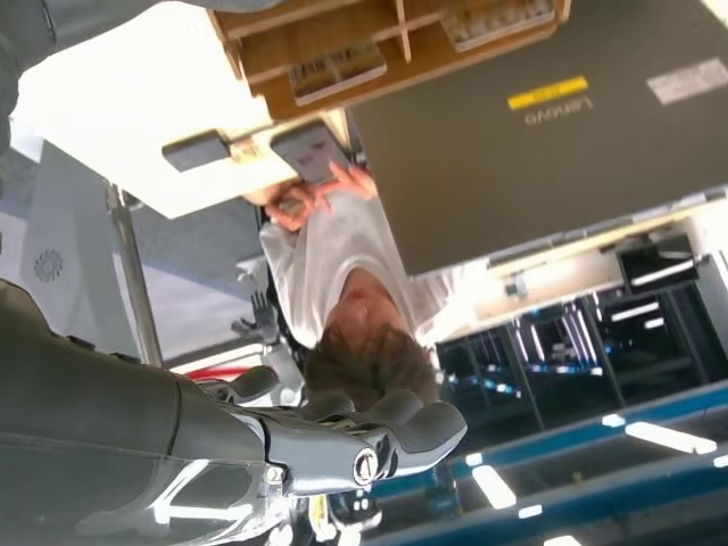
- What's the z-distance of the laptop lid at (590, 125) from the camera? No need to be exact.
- I'd say 43 centimetres.
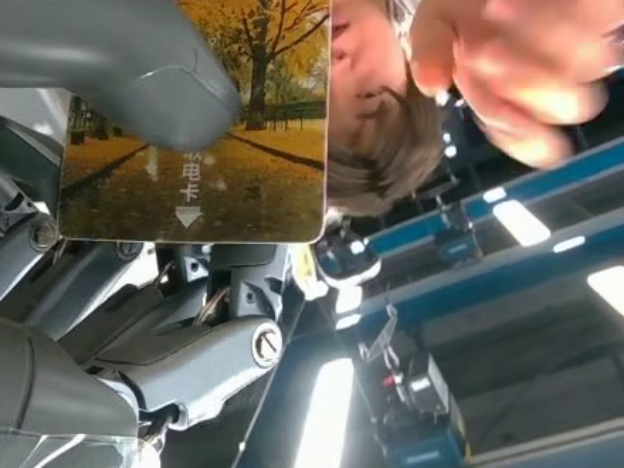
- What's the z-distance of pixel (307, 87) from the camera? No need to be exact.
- I'd say 12 centimetres.
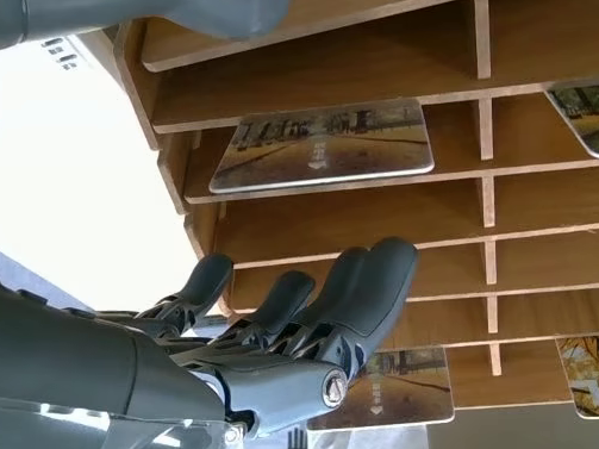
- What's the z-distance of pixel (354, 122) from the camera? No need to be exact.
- I'd say 14 centimetres.
